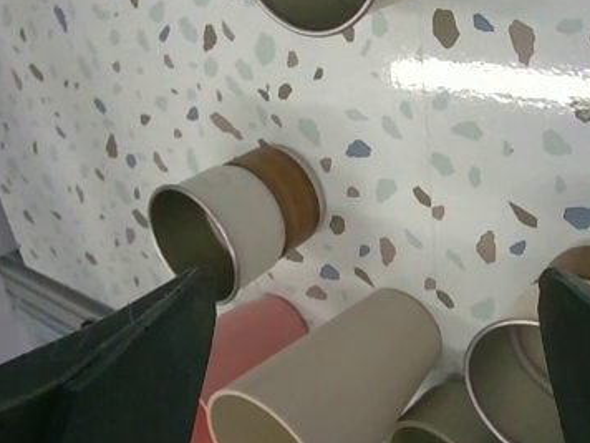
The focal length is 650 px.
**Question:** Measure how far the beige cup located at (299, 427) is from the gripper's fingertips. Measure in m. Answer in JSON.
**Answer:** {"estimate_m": 0.186}

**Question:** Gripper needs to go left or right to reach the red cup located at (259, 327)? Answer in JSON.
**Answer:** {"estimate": "left"}

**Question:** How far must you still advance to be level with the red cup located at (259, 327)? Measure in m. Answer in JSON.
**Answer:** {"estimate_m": 0.146}

